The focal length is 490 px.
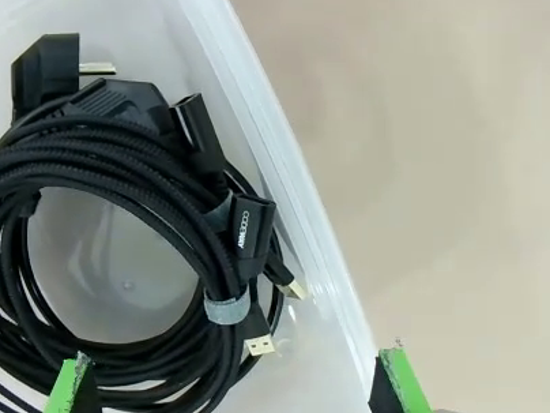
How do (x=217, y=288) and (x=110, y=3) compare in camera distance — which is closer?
(x=217, y=288)

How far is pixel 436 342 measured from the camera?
11.82 inches

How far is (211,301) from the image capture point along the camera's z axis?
0.182 metres

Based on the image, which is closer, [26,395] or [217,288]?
[217,288]

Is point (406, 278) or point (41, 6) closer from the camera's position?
point (41, 6)

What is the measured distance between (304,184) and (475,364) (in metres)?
0.218

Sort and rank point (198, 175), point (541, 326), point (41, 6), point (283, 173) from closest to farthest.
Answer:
point (283, 173)
point (198, 175)
point (41, 6)
point (541, 326)

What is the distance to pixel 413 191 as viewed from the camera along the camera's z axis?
11.23 inches

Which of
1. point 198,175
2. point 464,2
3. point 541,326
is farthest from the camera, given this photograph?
point 541,326

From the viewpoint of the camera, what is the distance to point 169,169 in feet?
0.603

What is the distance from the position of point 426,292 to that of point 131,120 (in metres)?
0.204

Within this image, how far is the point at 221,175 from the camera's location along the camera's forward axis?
19.4cm

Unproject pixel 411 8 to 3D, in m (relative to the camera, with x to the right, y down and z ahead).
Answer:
(0.082, -0.117, 0.270)

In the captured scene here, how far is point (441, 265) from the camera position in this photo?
0.293 meters

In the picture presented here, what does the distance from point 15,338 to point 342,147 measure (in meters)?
0.203

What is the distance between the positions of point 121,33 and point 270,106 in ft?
0.451

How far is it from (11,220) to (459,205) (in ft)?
0.813

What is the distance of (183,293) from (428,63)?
0.196 metres

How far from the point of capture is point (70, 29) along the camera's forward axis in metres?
0.250

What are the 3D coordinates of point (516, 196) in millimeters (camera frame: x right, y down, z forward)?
(154, -8, 290)

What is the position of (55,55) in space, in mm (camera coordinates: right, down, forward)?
(-101, -72, 207)

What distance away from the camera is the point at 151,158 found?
0.183m

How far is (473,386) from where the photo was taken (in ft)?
1.008
